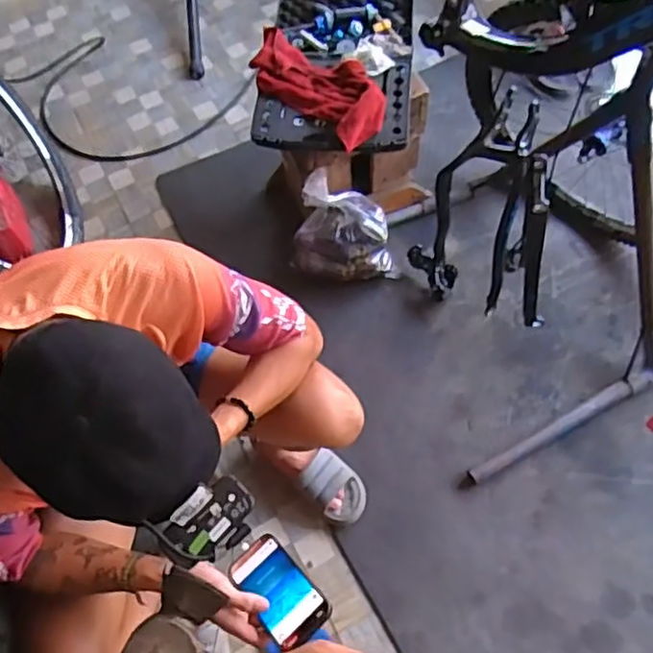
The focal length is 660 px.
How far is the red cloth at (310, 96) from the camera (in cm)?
138.6
